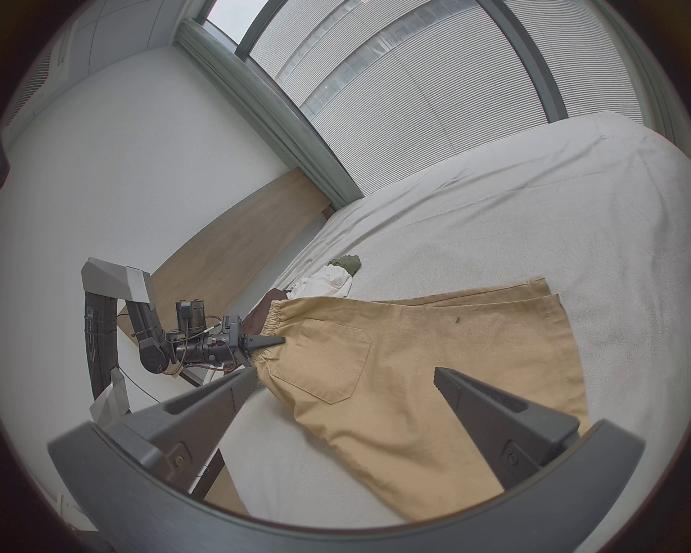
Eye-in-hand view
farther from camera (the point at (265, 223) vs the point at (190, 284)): the point at (265, 223)
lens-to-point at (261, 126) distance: 110 centimetres
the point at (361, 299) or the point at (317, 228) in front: the point at (361, 299)
